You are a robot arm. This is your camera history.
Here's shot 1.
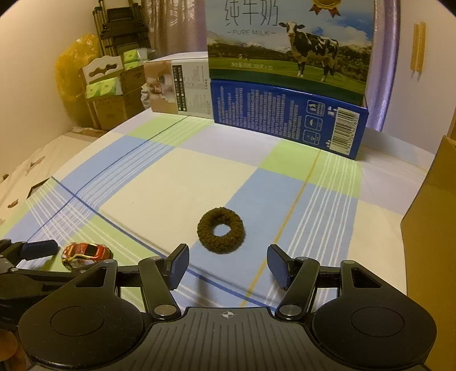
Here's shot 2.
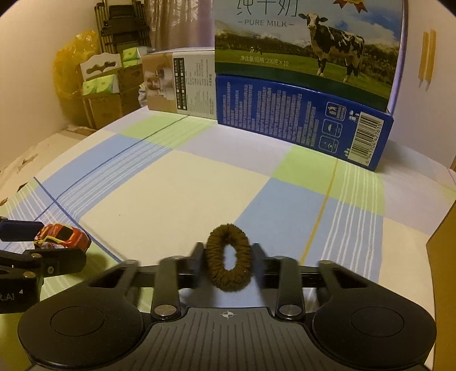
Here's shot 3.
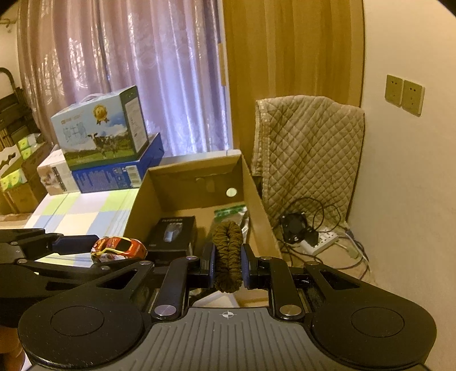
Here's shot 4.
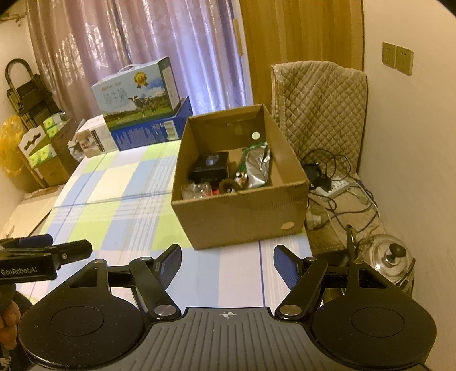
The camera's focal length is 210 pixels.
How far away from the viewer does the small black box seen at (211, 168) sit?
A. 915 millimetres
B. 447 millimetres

B. 447 millimetres

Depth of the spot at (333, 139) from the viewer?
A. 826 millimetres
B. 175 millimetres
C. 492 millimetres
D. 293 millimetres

A. 826 millimetres

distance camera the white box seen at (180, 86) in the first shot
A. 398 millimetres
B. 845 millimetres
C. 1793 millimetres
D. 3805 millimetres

A. 398 millimetres

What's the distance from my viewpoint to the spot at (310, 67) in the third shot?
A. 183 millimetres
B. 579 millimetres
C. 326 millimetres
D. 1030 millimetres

B. 579 millimetres

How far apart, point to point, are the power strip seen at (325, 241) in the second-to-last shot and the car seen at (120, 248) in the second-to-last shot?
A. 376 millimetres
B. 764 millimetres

B. 764 millimetres

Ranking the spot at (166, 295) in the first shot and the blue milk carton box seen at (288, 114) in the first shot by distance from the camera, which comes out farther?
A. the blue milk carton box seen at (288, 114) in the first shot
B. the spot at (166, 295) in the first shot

A. the blue milk carton box seen at (288, 114) in the first shot

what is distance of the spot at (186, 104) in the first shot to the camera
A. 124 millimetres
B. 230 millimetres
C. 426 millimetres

C. 426 millimetres

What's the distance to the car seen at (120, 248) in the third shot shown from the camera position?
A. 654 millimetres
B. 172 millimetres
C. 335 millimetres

B. 172 millimetres

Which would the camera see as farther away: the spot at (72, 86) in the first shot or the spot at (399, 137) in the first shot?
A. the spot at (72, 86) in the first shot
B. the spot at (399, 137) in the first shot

A. the spot at (72, 86) in the first shot

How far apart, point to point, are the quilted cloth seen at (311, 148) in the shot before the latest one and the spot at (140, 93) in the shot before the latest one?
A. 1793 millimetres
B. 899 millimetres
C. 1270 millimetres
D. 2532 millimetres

C. 1270 millimetres

